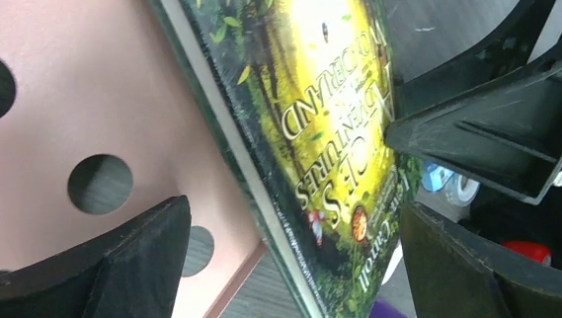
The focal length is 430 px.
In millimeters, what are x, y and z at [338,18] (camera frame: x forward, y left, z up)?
(185, -25, 61)

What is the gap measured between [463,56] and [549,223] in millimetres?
191

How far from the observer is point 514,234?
36.5cm

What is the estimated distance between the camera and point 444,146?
21.2cm

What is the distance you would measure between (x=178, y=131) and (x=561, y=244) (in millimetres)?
335

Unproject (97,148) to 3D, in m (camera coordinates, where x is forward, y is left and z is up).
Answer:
(0.131, 0.055, 0.003)

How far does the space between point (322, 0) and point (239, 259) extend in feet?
0.363

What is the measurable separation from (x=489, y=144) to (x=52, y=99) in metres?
0.188

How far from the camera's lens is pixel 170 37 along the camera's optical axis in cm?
12.3

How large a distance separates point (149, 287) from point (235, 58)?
6.9 centimetres

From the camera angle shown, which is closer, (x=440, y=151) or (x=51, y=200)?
(x=51, y=200)

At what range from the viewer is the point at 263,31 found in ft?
0.462

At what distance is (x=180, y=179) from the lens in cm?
15.0

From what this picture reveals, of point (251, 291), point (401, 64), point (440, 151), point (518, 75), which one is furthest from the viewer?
point (401, 64)

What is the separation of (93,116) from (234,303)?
140 mm

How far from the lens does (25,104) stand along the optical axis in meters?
0.117

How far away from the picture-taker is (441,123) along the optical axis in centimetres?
20.8

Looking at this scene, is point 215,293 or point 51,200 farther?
point 215,293

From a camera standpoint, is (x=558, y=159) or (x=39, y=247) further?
(x=558, y=159)

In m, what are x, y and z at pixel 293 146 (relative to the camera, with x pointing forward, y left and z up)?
(0.152, -0.005, 0.004)

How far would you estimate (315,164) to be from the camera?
16.4 cm

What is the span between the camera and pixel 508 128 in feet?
0.666

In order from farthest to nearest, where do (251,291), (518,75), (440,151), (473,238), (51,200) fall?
(251,291) → (440,151) → (518,75) → (51,200) → (473,238)
